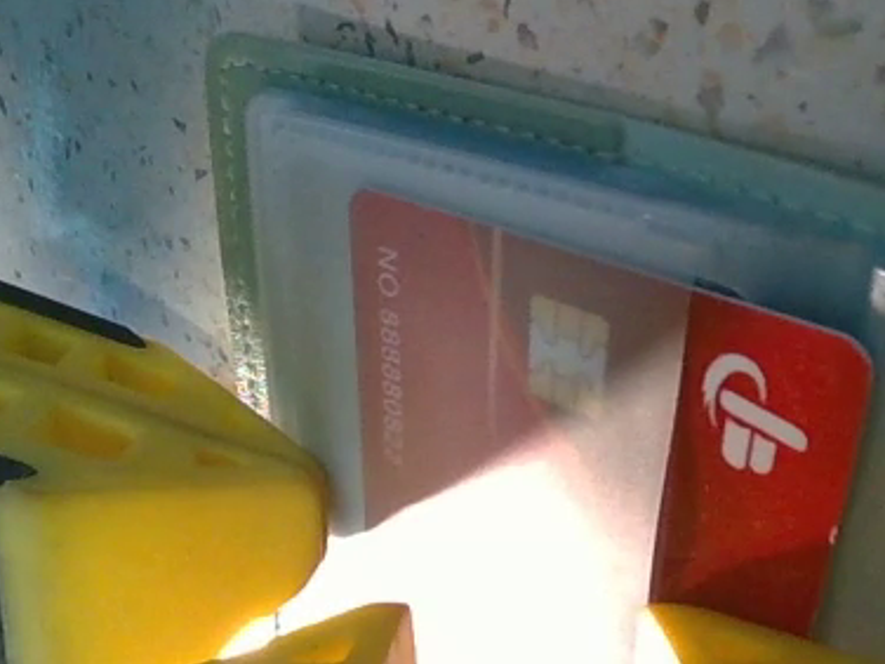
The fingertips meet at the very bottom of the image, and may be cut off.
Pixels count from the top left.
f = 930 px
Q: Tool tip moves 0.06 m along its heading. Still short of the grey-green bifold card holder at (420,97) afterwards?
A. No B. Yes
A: A
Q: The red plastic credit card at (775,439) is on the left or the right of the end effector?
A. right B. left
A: A
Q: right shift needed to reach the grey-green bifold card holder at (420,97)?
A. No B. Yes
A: A
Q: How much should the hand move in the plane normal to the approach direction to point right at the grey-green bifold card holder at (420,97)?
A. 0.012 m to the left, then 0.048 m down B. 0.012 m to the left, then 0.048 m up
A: B
